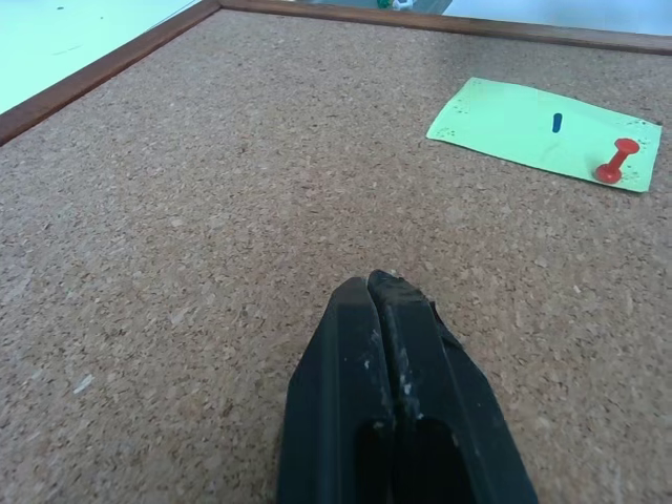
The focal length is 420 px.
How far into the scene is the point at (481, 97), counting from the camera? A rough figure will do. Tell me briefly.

It's roughly 17 centimetres from the lens.

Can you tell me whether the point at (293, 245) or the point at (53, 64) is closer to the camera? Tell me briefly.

The point at (293, 245).

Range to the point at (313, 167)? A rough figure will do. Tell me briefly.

Estimated at 15 centimetres.

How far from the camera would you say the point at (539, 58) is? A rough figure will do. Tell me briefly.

20 centimetres.

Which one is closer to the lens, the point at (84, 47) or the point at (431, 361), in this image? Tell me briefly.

It looks like the point at (431, 361) is nearer.

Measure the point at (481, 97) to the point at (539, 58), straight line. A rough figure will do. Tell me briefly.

That's roughly 5 centimetres.

